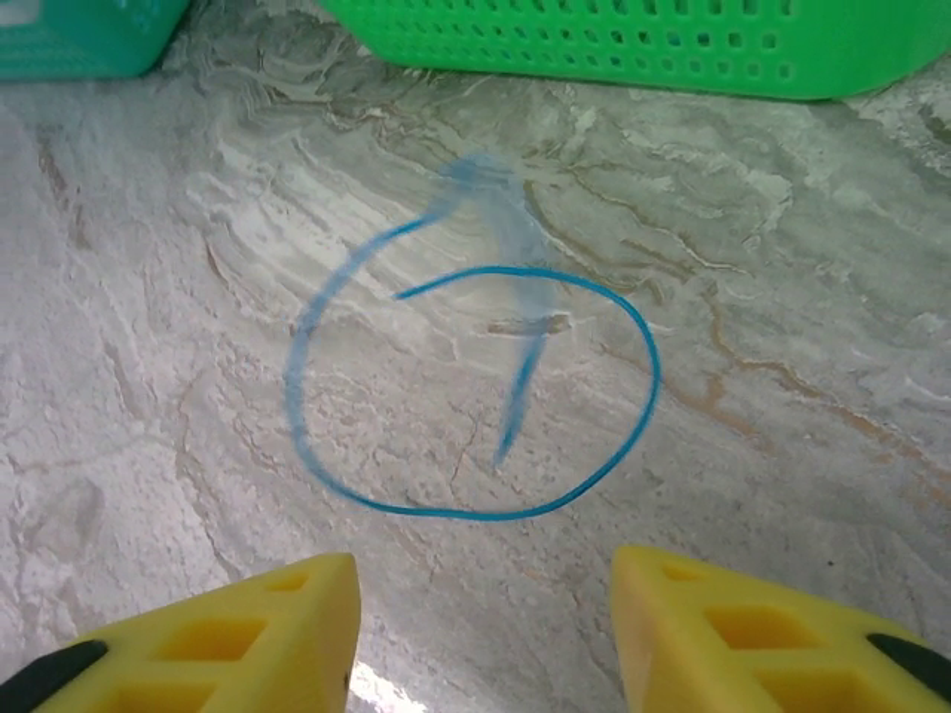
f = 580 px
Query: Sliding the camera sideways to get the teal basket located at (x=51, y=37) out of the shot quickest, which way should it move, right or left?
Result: right
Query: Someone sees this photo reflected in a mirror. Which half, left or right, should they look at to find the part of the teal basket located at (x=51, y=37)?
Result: right
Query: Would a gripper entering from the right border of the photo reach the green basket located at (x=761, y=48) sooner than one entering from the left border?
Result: yes
